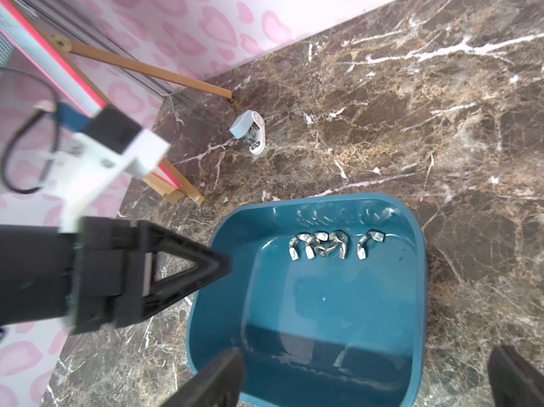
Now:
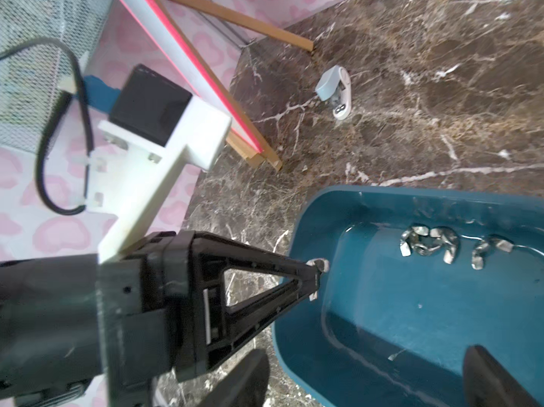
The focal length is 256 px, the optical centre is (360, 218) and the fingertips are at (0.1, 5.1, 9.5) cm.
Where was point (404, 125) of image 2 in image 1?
[307, 155]
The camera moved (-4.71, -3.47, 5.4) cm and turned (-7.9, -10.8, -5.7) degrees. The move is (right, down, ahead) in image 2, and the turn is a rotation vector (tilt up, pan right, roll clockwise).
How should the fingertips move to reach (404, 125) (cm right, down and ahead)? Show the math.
Match in image 1: (307, 155)
Lens distortion: small
Corrected for the turn = (307, 155) rotated by (7.9, 10.8, 5.7) degrees = (363, 115)
Shift in x = 363 - 404 = -41 px
Pixels from centre = 363 - 360 = 3 px
Depth = (focal length · move right - pixels from centre · move ahead) / shift = (256 · (-4.71) - 3 · 5.4) / (-41) = (-1205.76 - 16.2) / (-41) = -1221.96 / (-41) = 29.8 cm
Right of the camera ≈ 5.1 cm
Down from the camera ≈ -10.0 cm
From the fingertips = (right, down, depth) - fingertips = (5.1, -10.0, 29.8) - (0.1, 5.1, 9.5) = (5.0, -15.1, 20.3) cm
Between the fingers? no
